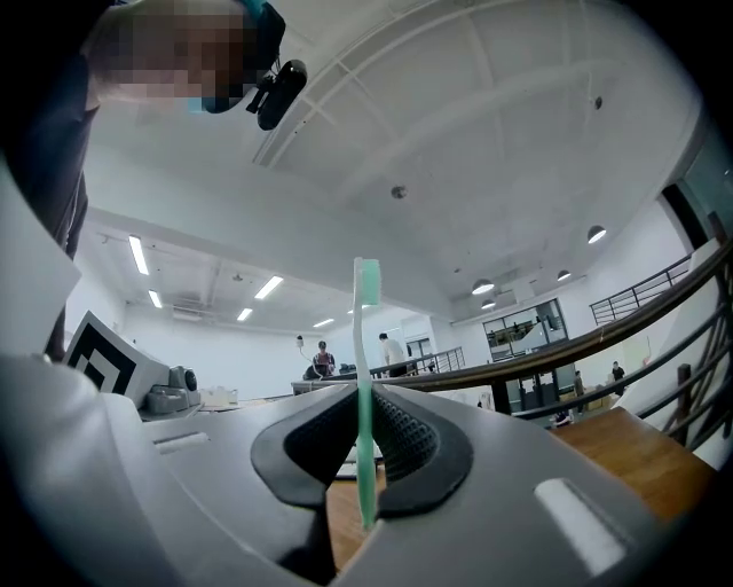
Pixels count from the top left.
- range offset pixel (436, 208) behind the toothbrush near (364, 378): 2.56 m
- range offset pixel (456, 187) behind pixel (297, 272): 0.48 m
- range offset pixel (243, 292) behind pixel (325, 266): 1.86 m
